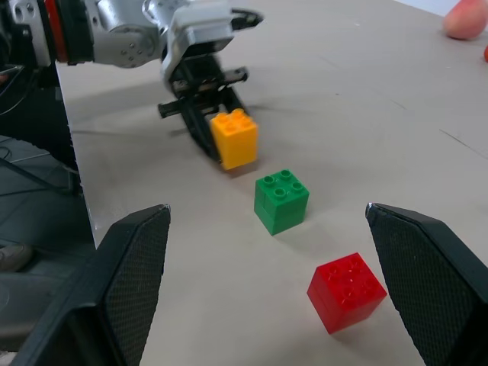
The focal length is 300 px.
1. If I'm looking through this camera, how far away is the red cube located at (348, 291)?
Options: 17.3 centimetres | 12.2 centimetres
17.3 centimetres
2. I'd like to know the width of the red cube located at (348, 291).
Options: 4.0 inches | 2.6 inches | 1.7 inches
1.7 inches
